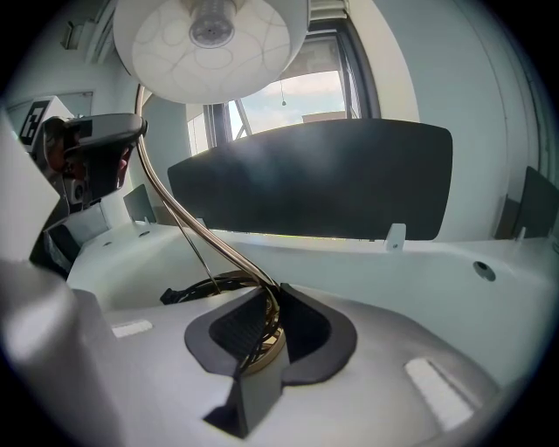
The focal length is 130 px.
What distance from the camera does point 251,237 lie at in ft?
1.117

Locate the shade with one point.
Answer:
(210, 41)

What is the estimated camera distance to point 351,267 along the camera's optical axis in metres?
0.211

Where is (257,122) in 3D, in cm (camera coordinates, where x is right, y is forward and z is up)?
(-11.3, 57.1, 50.6)

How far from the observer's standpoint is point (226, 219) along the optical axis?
1.175 ft

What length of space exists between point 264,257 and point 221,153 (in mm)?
266

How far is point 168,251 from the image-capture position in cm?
33.2

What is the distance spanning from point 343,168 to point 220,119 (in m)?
0.673

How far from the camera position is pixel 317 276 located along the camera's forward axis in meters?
0.209

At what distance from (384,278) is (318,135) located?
0.268 meters

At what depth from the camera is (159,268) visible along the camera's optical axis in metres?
0.255

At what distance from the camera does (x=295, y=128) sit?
0.698ft

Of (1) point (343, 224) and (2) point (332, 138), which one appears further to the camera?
(1) point (343, 224)

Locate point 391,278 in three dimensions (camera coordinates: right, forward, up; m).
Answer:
(0.183, 0.167, -0.092)

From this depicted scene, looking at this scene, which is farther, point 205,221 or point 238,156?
point 205,221

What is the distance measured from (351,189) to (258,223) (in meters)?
0.222

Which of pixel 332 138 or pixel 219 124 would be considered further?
pixel 219 124

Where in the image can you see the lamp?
[265, 341]

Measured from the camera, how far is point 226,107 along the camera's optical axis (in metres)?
0.546
